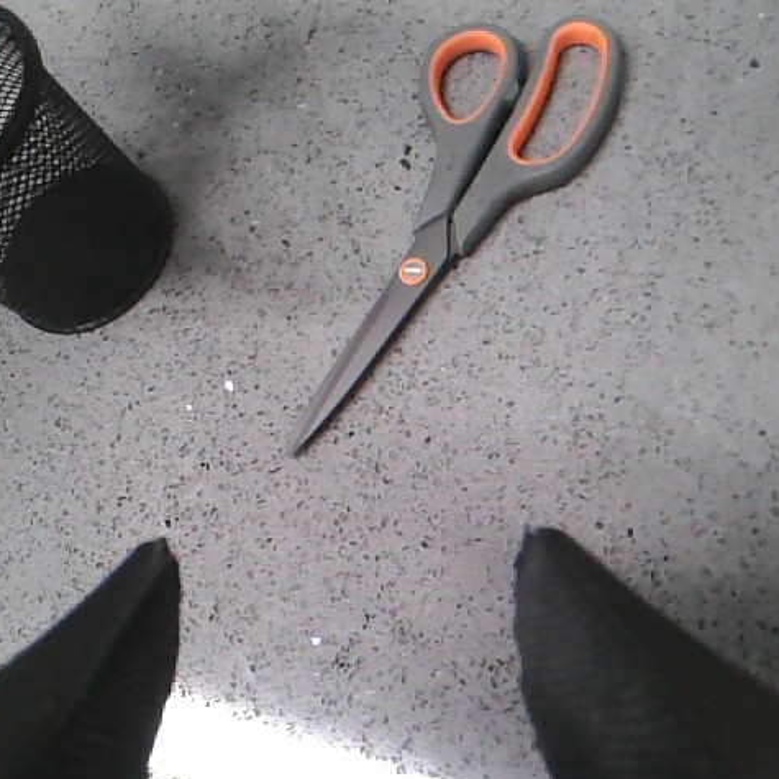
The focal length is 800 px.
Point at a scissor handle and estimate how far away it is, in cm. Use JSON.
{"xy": [507, 179], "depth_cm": 29.0}
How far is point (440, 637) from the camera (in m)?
0.25
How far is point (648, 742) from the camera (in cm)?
7.3
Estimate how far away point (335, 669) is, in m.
0.26
